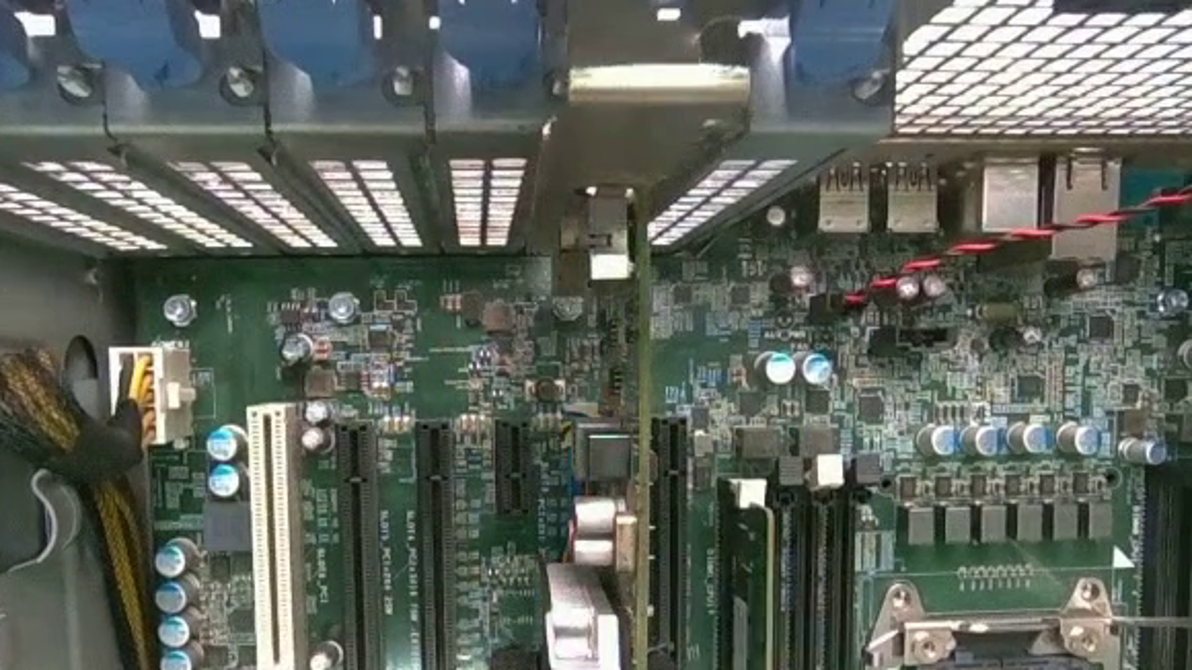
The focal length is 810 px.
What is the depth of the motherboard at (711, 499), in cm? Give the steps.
True size ≈ 27.5 cm
Opposite edges: (151, 465), (1142, 526)
Size in pixels = √((1142 - 151)² + (526 - 465)²) = 993 px
Depth = focal length × true size / size in pixels = 810 × 27.5 / 993 = 22.4 cm
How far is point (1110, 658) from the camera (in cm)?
23.0
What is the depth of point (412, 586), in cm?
21.6
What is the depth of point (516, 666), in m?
0.14
